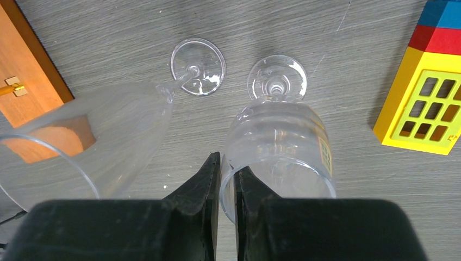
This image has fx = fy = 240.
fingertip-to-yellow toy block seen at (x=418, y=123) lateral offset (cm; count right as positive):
19
